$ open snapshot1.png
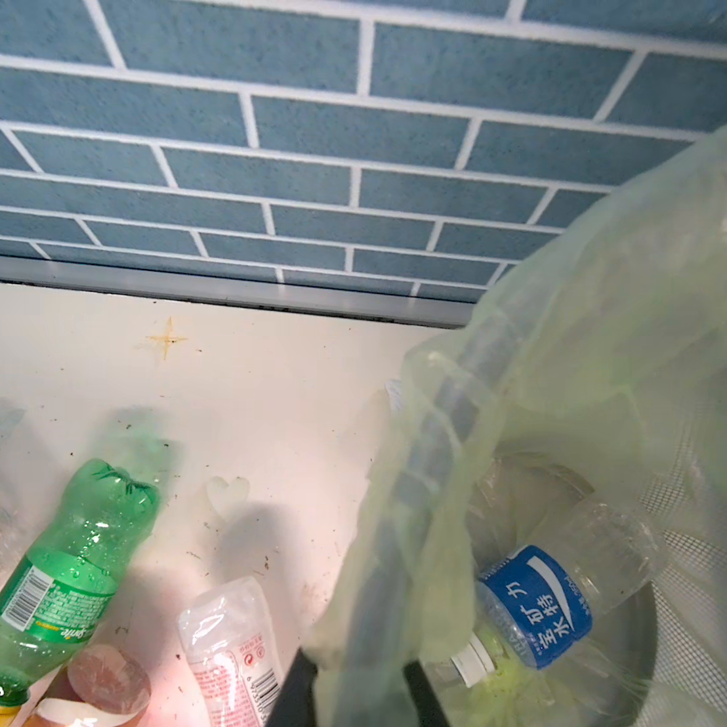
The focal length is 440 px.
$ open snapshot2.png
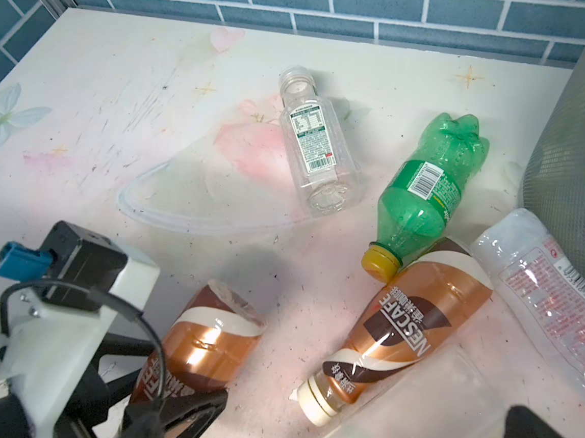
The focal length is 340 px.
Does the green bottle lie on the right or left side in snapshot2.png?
right
